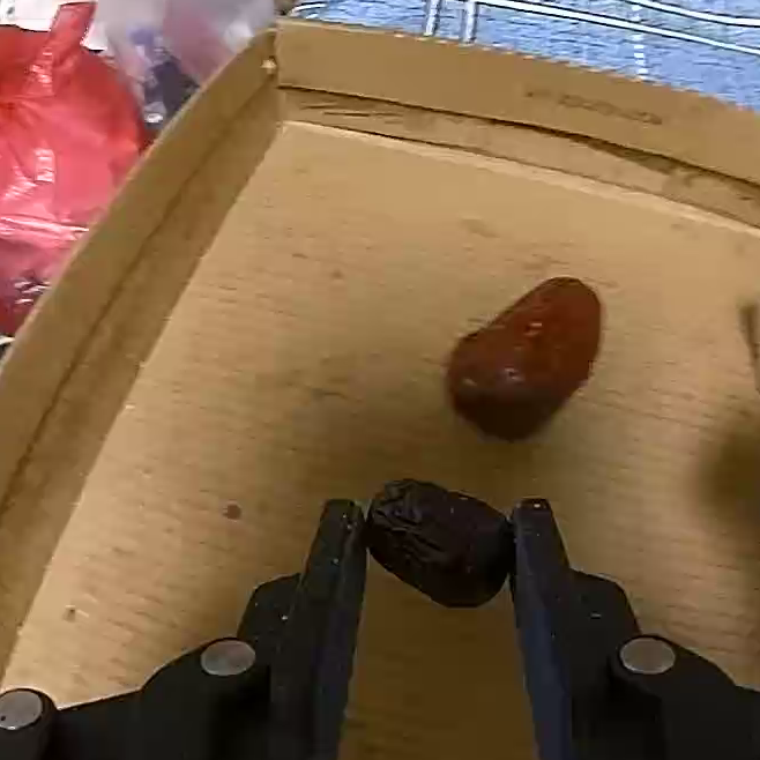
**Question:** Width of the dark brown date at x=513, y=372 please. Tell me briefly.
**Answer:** Just about 2.4 cm.

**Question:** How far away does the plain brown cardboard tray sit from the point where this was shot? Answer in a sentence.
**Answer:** I'd estimate 17.1 cm.

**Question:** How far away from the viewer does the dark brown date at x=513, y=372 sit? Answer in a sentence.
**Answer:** It's roughly 15.0 cm from the lens.

